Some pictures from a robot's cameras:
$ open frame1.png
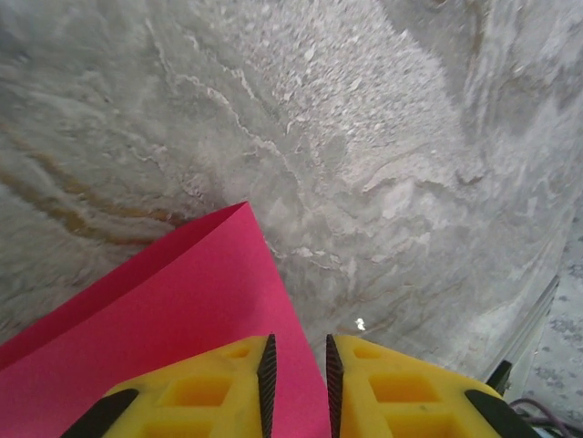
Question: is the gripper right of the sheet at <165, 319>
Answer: Yes.

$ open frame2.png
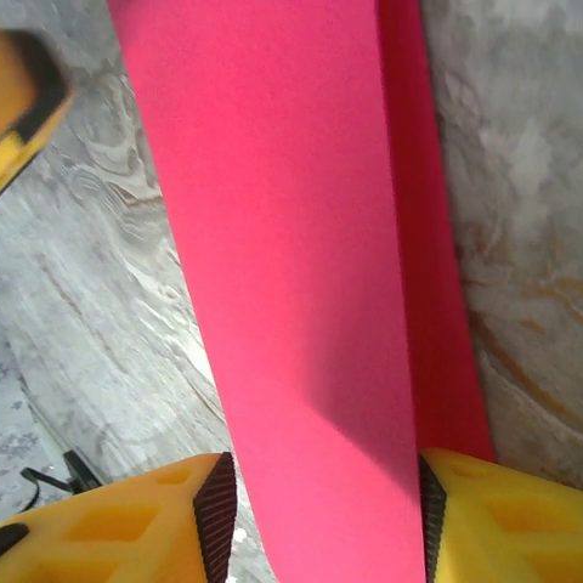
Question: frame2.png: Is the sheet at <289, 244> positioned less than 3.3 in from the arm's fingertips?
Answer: Yes.

